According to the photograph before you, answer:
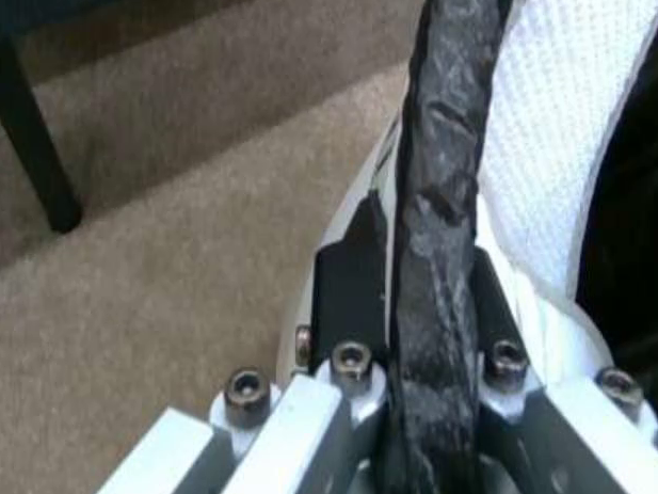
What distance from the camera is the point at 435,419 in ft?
0.31

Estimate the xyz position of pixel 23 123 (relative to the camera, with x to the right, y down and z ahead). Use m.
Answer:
(-0.204, -0.062, 0.353)

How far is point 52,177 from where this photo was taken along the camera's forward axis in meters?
0.40

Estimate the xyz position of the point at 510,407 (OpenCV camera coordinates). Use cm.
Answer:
(3.4, 2.2, 9.5)

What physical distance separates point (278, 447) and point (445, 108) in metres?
0.06

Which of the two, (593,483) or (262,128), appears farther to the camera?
(262,128)

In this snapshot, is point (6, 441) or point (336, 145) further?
point (336, 145)

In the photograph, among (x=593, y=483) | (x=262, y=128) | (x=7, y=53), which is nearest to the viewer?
(x=593, y=483)

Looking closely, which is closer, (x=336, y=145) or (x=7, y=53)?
(x=7, y=53)

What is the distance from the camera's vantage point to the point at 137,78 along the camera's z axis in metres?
0.51

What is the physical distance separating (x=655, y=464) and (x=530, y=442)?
0.02 metres

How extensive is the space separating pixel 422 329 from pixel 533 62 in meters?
0.09

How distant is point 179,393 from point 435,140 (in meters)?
0.35

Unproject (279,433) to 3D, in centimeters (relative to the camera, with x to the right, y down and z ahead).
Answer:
(-0.7, 2.1, 8.0)

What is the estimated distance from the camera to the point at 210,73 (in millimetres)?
522

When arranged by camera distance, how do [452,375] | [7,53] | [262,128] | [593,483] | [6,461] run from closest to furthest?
[593,483] → [452,375] → [7,53] → [6,461] → [262,128]

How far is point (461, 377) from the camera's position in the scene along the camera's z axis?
9.6 centimetres

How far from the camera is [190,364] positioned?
42.1 centimetres

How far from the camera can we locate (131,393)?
40.7cm

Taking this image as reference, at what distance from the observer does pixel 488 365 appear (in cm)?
9.9

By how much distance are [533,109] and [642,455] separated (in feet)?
0.34

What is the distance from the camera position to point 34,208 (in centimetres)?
44.4

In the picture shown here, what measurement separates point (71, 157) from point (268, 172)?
0.17 metres
